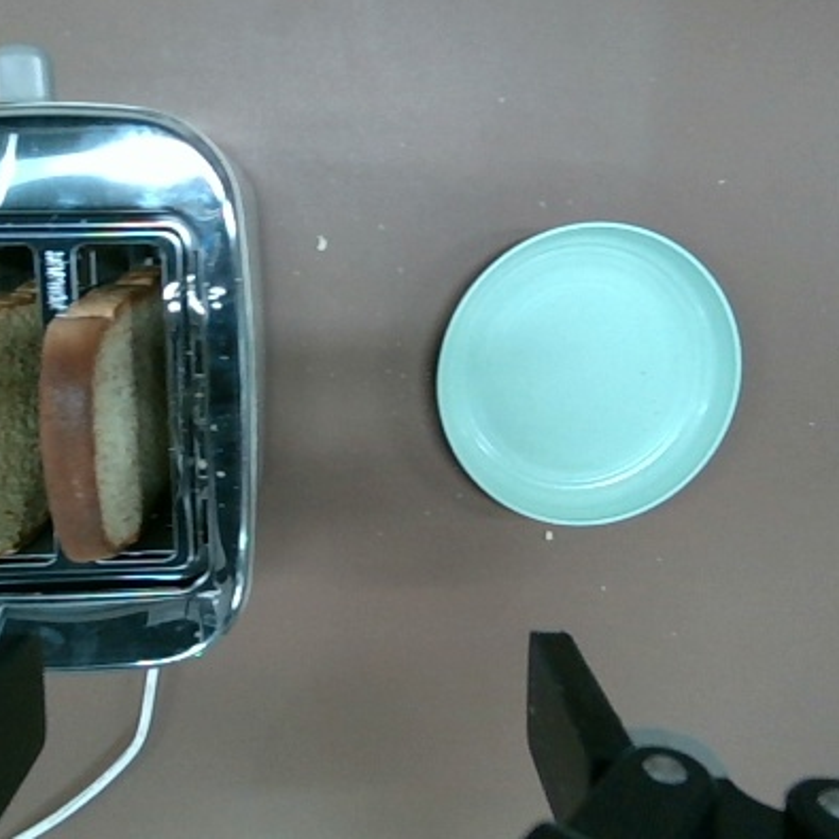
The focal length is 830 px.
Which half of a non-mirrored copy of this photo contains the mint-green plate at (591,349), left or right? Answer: right
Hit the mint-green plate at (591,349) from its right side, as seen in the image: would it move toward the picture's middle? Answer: yes
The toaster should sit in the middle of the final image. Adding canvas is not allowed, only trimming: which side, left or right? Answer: right
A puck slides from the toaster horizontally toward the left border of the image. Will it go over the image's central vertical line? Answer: no
